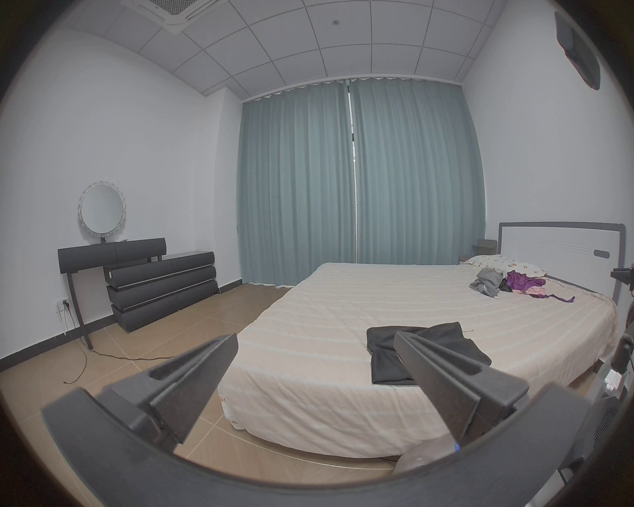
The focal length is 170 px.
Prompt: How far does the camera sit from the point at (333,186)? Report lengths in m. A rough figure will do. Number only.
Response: 1.95

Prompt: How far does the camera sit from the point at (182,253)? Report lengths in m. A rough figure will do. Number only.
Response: 1.73

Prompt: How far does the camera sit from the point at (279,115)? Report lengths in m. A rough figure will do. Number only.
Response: 2.01

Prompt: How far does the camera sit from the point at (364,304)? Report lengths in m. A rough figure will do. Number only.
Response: 0.72

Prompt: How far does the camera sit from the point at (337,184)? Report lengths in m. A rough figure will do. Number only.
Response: 1.94

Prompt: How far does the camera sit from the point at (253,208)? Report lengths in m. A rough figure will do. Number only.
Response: 2.26

